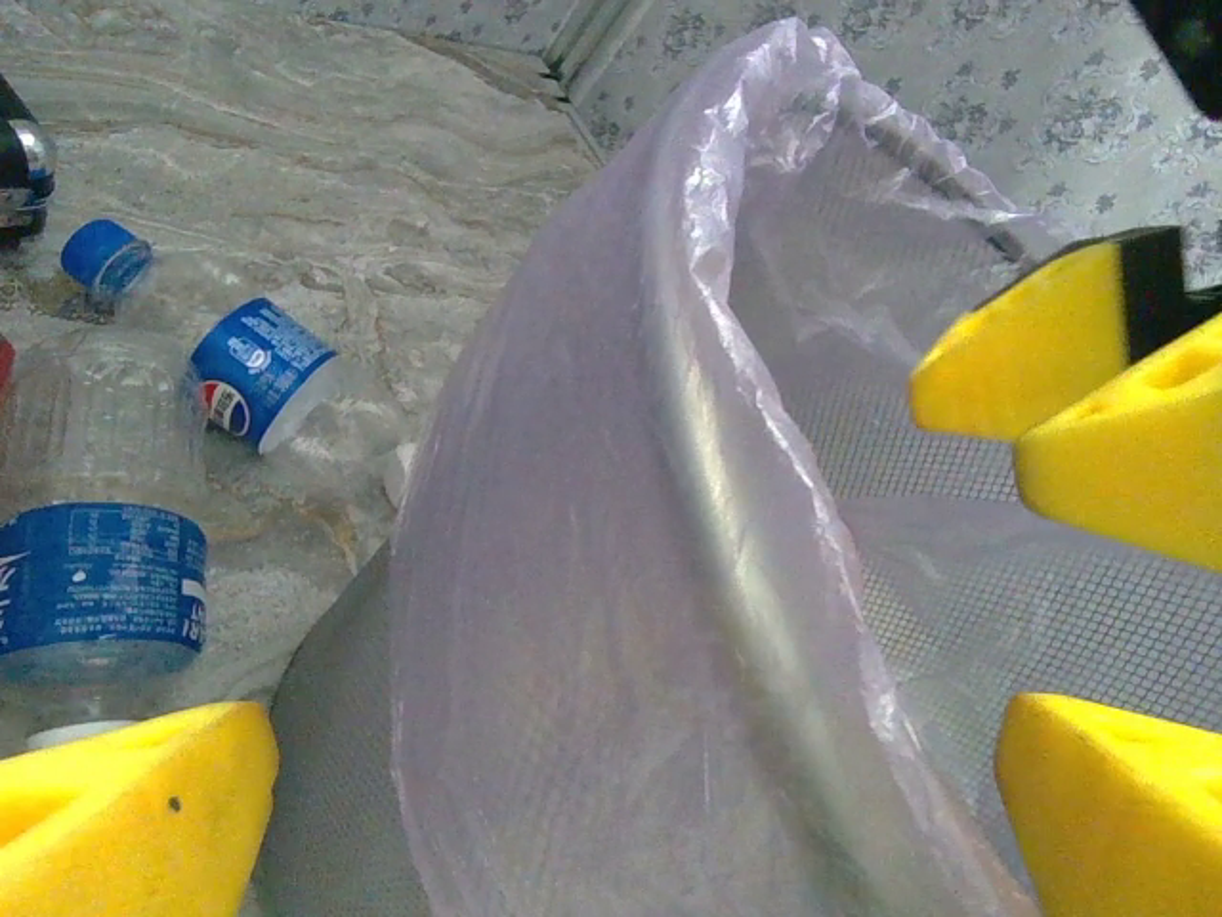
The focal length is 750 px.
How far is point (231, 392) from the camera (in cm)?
31.1
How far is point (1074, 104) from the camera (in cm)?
52.4
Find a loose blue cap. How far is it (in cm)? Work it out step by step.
Location: (102, 255)
Endpoints: (80, 287), (127, 231)
Size in pixels = √((127 - 80)² + (287 - 231)²) = 73 px
True size ≈ 3.0 cm
Distance = focal length · true size / size in pixels = 750 · 3.0 / 73 = 30.8 cm
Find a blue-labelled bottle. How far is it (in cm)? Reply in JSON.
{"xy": [105, 575], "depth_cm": 23.1}
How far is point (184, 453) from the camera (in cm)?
27.4
